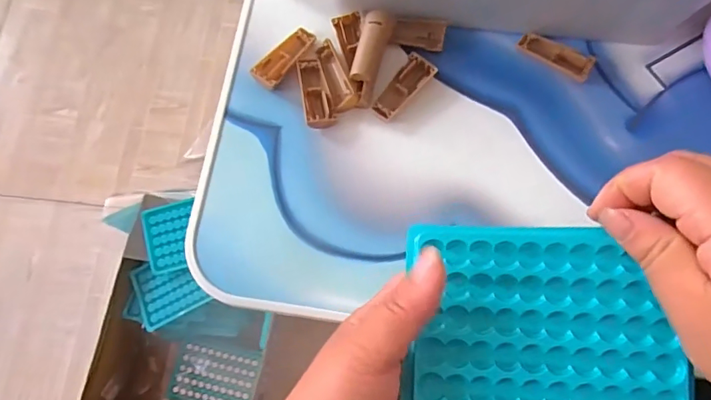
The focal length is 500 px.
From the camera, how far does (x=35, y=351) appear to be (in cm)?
82.6

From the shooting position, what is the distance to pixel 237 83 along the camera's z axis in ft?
1.134

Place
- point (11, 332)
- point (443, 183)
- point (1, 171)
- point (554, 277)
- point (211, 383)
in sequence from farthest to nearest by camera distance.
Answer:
point (1, 171) → point (11, 332) → point (211, 383) → point (443, 183) → point (554, 277)

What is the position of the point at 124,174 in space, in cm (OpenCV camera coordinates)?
(-39.7, -4.4, 86.5)

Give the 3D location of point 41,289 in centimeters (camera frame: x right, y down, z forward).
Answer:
(-53.7, 15.3, 85.9)

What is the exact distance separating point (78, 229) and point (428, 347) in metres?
0.819

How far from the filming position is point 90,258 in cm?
85.0

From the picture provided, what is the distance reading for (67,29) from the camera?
3.294 feet

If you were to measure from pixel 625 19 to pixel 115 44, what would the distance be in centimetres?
93.4

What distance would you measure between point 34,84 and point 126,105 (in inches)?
8.29

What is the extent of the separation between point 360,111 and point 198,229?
13.1cm

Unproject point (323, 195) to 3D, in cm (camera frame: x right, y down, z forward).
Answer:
(-2.0, -0.3, 32.2)

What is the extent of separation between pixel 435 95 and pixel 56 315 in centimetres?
79.8

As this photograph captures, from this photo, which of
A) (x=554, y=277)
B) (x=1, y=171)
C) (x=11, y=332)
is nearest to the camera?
(x=554, y=277)

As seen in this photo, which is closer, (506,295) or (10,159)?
(506,295)

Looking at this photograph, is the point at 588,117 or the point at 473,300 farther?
the point at 588,117

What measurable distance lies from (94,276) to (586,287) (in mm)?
823

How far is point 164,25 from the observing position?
0.961 metres

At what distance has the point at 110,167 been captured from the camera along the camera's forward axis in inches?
35.77

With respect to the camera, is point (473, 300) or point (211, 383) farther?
point (211, 383)

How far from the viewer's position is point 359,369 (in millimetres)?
215

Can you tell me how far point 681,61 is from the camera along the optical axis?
33.5 centimetres

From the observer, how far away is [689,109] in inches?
12.93
